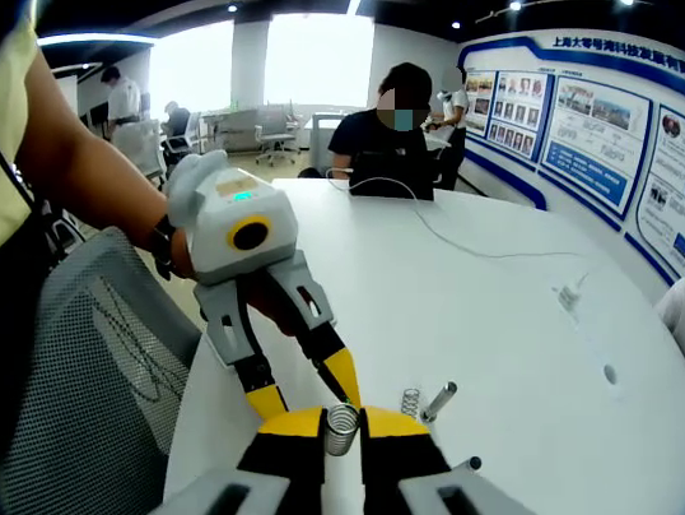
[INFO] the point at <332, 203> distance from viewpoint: 62 centimeters.
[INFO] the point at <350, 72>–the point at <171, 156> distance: 301 centimeters.
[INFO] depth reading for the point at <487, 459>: 17 centimeters.
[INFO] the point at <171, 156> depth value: 308 centimeters.
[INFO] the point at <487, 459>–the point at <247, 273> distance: 27 centimeters.
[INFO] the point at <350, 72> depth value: 361 centimeters.
